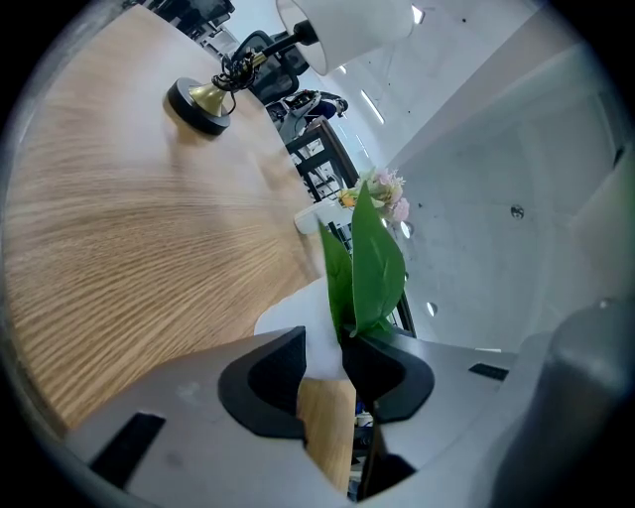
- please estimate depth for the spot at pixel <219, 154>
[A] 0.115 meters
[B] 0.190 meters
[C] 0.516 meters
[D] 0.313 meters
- B
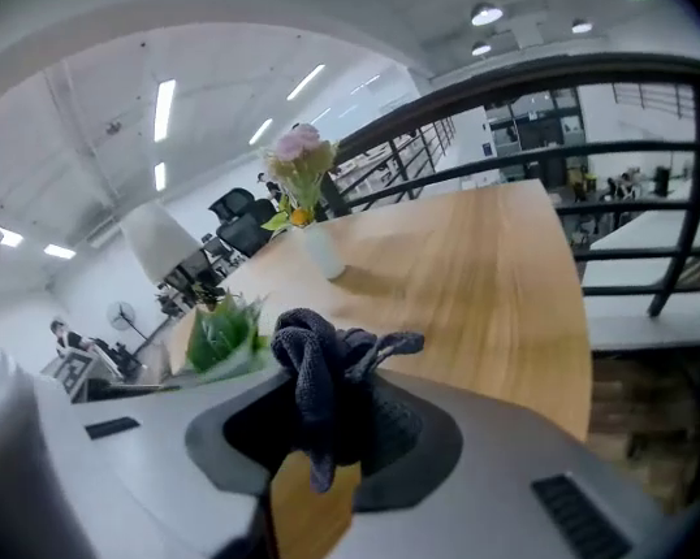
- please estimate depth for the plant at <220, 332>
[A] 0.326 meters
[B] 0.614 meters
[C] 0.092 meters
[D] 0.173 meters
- D
